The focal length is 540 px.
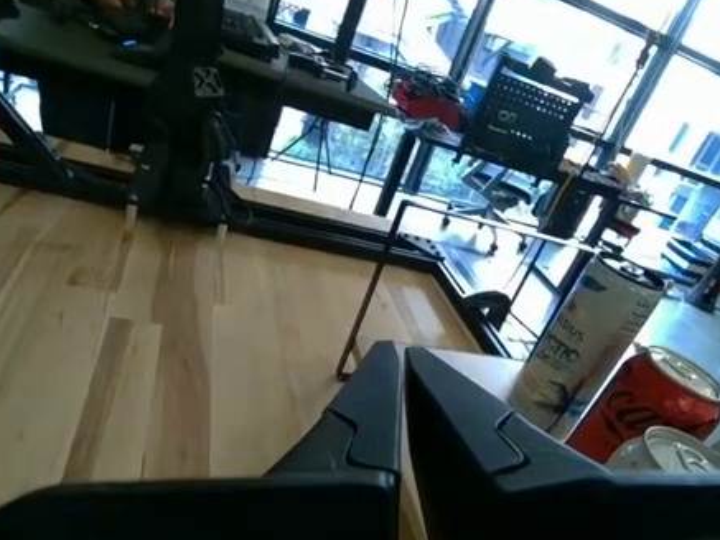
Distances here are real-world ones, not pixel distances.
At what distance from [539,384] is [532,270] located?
3293mm

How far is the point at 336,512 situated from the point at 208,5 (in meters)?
0.622

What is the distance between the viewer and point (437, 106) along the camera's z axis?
267.0 centimetres

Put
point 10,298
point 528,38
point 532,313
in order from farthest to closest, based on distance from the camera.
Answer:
point 528,38, point 532,313, point 10,298

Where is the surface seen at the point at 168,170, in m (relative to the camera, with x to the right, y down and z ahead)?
(-0.232, -0.121, 0.650)

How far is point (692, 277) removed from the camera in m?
4.504

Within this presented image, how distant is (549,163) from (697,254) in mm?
2915

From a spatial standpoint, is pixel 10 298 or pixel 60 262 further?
pixel 60 262

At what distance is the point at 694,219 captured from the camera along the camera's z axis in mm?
4775

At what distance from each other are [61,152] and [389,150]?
118.71 inches

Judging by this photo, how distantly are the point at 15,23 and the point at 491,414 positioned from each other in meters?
1.195

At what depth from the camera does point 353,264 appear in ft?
2.415

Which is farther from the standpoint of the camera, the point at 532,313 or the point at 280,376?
the point at 532,313

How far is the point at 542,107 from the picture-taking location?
2384mm

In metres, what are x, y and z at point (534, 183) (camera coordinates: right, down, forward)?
(1.217, -0.601, 3.712)

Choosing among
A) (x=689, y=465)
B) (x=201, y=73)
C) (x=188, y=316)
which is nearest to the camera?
(x=689, y=465)

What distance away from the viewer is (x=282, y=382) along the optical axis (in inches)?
18.42

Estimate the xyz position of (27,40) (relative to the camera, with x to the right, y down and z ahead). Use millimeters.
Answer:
(-567, -392, 907)

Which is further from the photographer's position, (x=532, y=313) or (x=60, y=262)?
(x=532, y=313)

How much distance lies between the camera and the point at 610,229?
162.27 inches

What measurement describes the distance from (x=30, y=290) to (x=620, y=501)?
519mm

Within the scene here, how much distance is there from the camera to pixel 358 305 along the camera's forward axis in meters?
0.636

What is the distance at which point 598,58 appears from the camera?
377.8 centimetres
